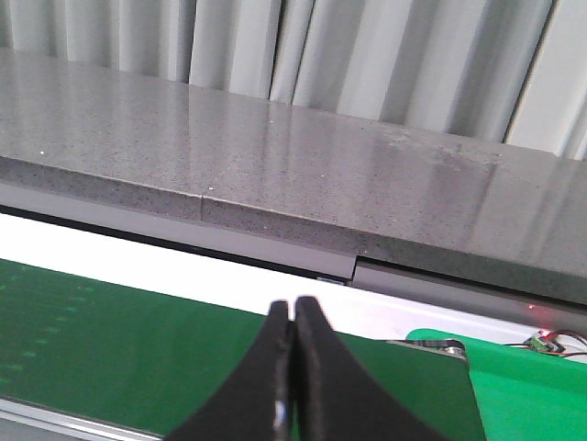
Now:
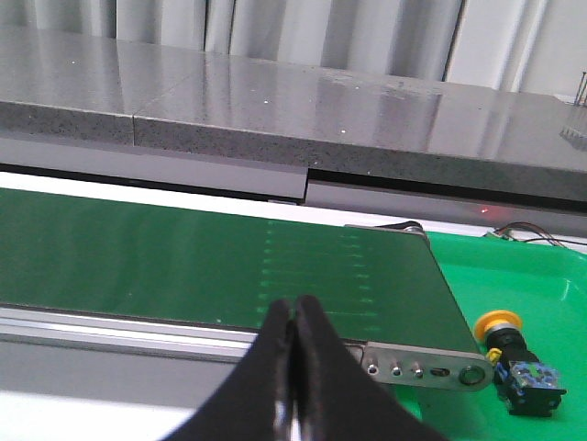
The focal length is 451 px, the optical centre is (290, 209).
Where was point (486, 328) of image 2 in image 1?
out of view
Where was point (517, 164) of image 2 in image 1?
[568, 273]
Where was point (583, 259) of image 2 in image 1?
out of view
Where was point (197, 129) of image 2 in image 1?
[258, 212]
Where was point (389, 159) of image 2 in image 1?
[437, 255]
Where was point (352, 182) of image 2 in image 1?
[400, 268]
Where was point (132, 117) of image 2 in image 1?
[201, 197]
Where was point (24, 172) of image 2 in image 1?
[103, 233]
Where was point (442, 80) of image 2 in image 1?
[504, 138]
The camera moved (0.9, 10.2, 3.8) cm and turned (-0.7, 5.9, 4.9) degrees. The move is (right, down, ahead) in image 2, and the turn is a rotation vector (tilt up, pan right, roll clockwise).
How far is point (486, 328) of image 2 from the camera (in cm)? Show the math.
Match in image 1: out of view, so can't triangulate
Depth by eye ≈ 38.0 cm
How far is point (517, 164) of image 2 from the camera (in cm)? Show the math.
Match in image 1: (568, 273)
Lens distortion: small
Corrected for the turn = (568, 273) rotated by (0.7, -5.9, -4.9) degrees = (511, 243)
Disparity in y = 243 − 164 = 79 px
Pixels from centre = 243 − 209 = 34 px
Depth = (focal length × move down − pixels from centre × move ahead) / disparity = (451 × 10.2 − 34 × 3.8) / 79 = (4600.2 − 129.2) / 79 = 4471 / 79 = 56.6 cm
